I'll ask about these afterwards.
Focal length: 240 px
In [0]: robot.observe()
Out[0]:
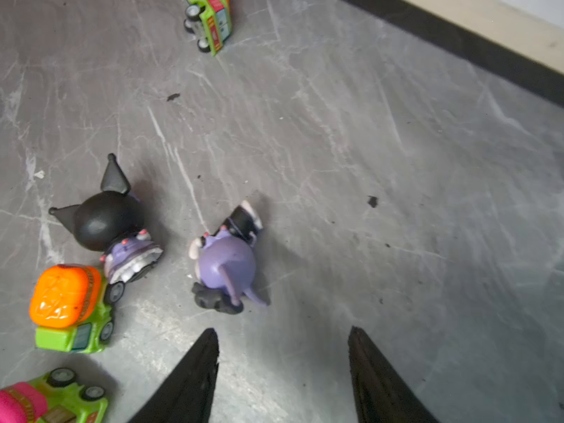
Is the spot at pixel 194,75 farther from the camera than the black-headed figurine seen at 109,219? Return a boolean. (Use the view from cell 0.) True
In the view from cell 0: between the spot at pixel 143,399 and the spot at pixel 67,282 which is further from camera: The spot at pixel 143,399
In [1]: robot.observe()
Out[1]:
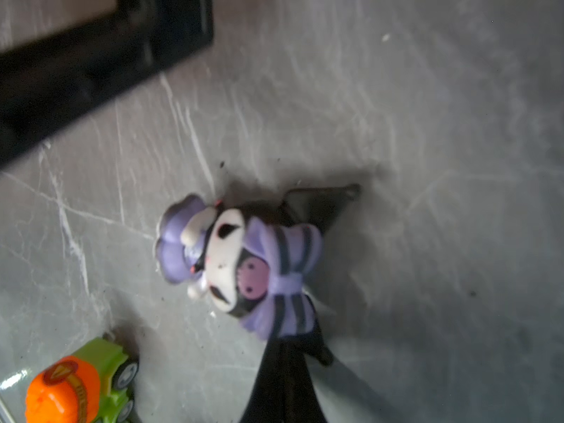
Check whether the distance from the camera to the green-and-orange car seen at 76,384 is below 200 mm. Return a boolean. True
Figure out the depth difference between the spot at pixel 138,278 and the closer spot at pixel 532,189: 57 mm
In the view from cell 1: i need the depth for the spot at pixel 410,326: 83 mm
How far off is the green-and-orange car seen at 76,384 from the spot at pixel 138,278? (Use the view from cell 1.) 45 mm
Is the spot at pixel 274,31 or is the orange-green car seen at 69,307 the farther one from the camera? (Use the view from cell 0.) The spot at pixel 274,31
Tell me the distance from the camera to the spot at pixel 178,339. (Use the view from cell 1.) 120 mm
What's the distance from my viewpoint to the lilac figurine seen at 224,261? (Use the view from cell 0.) 124 mm
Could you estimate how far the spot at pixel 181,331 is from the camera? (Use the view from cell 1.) 119 mm
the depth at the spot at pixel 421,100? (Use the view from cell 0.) 174 mm
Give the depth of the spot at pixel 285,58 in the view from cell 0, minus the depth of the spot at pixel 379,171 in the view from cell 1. 104 mm
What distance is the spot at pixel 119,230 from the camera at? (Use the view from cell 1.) 125 mm
